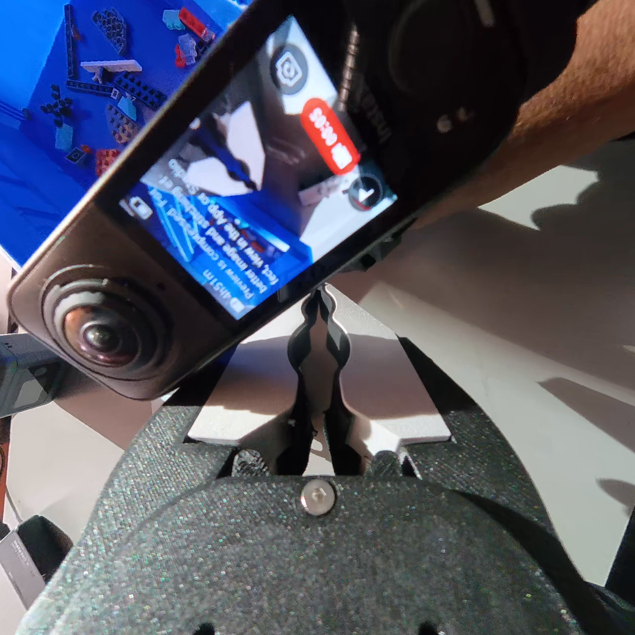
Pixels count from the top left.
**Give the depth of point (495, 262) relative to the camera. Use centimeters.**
18 centimetres.

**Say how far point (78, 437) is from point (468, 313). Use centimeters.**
41 centimetres.

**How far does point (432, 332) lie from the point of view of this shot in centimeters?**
20 centimetres.

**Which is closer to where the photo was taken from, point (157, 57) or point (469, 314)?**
Point (469, 314).

